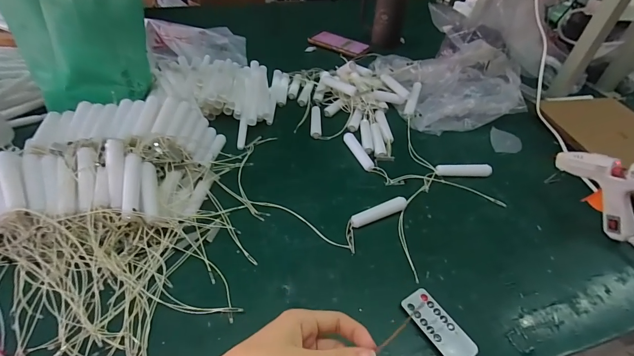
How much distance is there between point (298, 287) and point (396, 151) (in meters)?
0.313

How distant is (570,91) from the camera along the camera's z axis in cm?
74.5

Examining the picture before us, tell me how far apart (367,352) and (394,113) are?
52.8 cm

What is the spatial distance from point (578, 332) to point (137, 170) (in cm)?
57.2

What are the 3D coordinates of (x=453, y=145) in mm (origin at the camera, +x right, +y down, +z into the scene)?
(260, -61, 619)

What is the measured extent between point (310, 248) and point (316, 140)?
239mm

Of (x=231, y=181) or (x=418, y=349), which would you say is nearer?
(x=418, y=349)

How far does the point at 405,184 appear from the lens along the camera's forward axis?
527 mm

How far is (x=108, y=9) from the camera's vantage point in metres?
0.515

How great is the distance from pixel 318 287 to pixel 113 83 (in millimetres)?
493

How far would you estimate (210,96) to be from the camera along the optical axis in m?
0.580

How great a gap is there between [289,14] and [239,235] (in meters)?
0.803

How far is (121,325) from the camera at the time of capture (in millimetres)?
350

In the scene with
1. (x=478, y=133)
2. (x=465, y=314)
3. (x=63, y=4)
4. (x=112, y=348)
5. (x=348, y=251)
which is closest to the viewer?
(x=112, y=348)

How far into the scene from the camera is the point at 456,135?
63.8 centimetres

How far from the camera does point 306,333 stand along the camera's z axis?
25.4 centimetres

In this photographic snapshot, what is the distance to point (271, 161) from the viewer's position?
0.560 m

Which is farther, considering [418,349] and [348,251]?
[348,251]

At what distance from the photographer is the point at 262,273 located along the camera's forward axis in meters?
0.403

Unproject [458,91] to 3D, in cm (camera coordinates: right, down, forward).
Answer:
(29.1, -17.9, 66.9)

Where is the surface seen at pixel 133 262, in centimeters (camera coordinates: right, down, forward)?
(-22.6, 10.4, 39.9)

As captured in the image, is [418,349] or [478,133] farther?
[478,133]

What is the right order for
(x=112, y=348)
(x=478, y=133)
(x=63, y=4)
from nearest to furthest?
1. (x=112, y=348)
2. (x=63, y=4)
3. (x=478, y=133)
